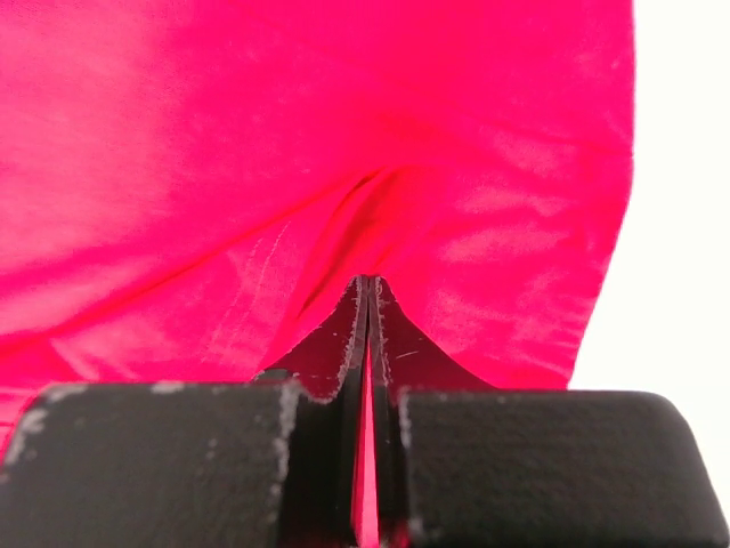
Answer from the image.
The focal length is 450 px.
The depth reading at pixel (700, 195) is 20 centimetres.
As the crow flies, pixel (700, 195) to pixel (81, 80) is 26 centimetres.
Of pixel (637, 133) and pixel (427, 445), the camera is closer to pixel (427, 445).
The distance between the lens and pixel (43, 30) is 16 centimetres.
